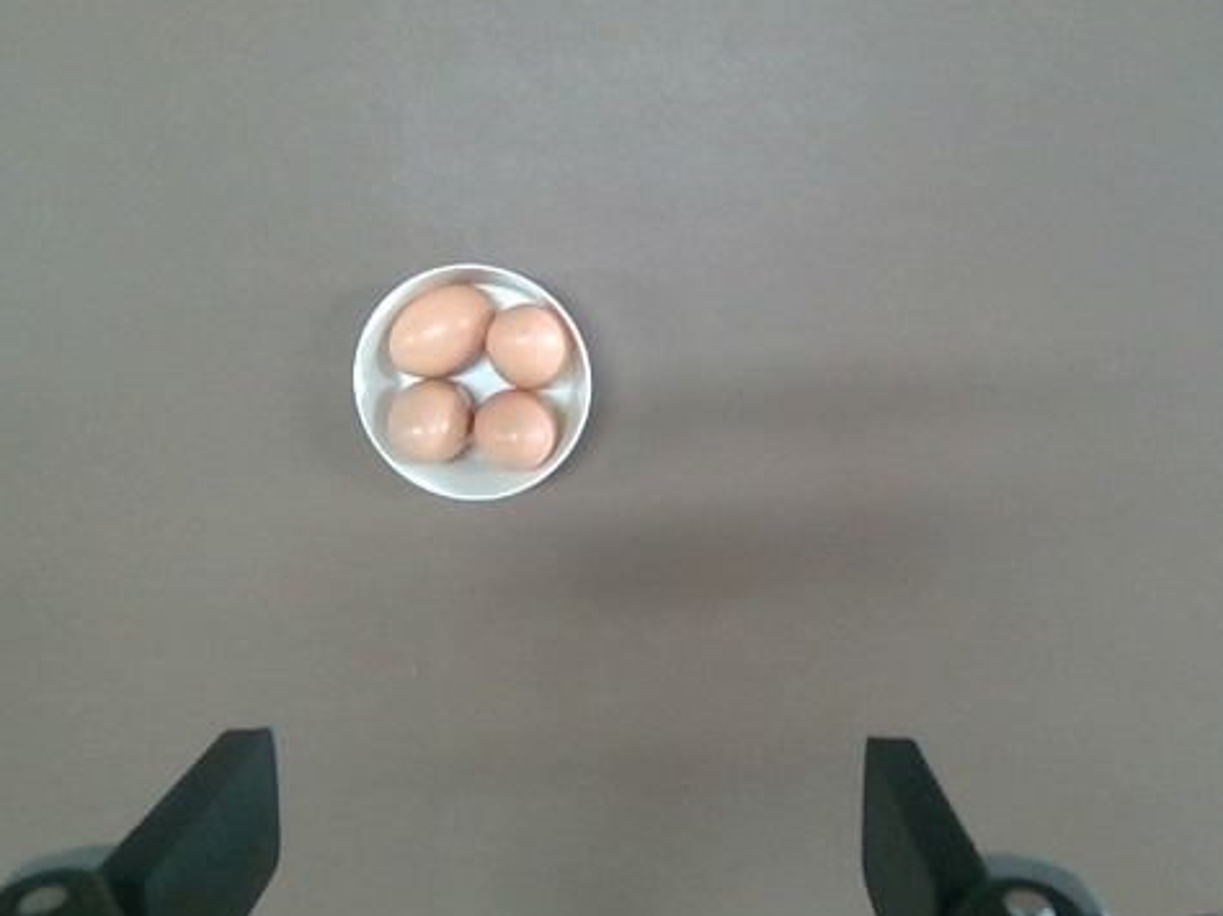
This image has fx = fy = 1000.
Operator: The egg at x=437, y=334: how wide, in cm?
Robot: 4.7 cm.
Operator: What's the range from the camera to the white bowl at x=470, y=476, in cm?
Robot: 51.3 cm.
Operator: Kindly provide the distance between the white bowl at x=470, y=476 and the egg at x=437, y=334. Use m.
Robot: 0.075 m.
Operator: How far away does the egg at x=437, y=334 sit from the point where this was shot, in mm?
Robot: 500 mm.
